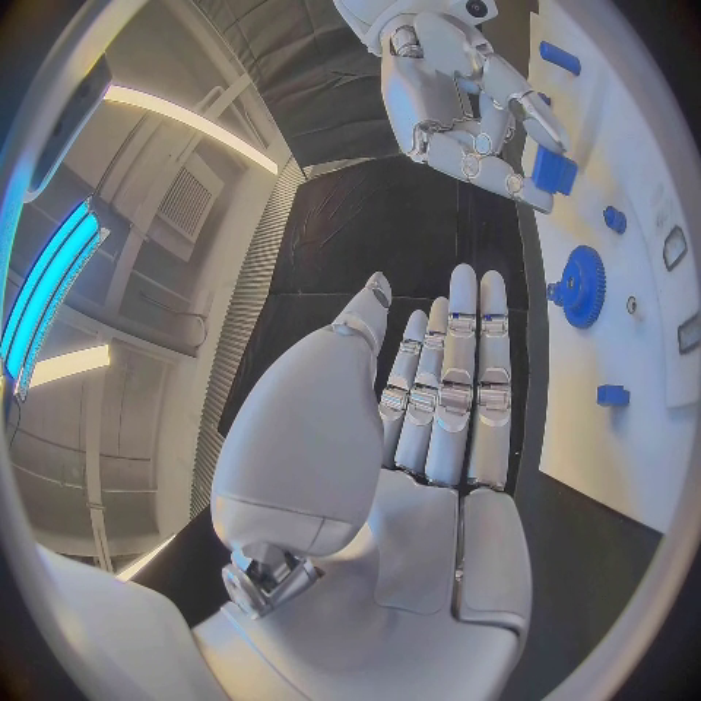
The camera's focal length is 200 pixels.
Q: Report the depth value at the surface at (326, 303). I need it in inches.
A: about 36.6 inches
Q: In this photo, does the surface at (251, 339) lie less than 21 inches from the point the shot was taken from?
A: no
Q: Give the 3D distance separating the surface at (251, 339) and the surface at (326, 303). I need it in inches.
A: about 20.5 inches
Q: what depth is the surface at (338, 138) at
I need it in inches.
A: about 37.4 inches
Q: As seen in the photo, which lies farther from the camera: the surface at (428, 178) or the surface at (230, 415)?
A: the surface at (230, 415)
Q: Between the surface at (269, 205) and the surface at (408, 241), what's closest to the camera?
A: the surface at (408, 241)
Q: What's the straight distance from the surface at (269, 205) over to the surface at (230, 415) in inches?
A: about 58.0 inches
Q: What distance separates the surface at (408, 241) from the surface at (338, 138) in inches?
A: about 29.9 inches
